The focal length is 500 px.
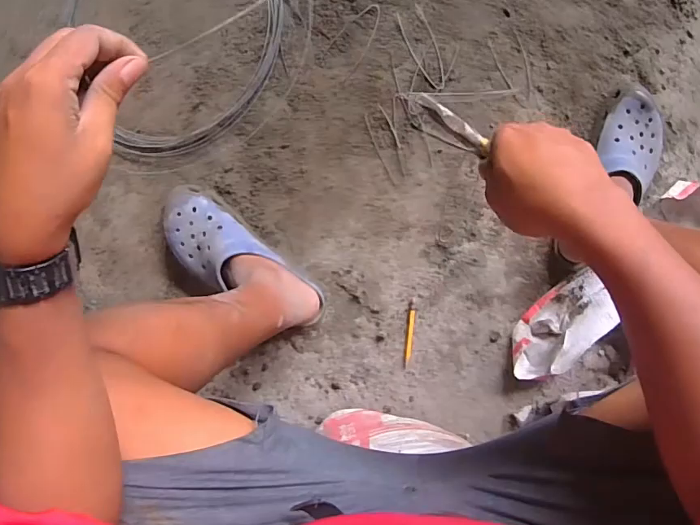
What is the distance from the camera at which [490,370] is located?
794 mm

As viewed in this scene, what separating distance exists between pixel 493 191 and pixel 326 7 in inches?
19.32

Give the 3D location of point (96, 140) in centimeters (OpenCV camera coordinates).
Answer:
(-13.6, -6.5, 24.0)

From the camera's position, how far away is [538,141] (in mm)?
330

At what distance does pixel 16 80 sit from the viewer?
208 mm

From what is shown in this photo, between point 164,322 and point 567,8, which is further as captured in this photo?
point 567,8

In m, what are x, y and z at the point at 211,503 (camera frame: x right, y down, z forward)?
(-0.109, 0.208, 0.378)

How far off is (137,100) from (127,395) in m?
0.557

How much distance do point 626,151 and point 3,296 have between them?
29.40 inches

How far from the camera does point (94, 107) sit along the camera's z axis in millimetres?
245

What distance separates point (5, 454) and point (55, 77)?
0.241 metres

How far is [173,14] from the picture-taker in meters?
0.714

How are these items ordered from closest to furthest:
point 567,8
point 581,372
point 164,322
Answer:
point 164,322 < point 567,8 < point 581,372

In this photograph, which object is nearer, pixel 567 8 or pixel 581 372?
pixel 567 8

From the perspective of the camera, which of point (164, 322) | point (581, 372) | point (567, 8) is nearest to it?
point (164, 322)

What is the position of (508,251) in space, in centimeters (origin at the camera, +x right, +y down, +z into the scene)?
(25.0, -1.3, 76.0)

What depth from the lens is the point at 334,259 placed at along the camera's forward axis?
0.777 metres

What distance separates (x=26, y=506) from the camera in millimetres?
254

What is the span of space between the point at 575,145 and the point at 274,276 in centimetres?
47.7

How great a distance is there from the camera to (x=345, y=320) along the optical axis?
797mm

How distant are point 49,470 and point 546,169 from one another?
0.376 metres

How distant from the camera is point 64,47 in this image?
0.708 ft
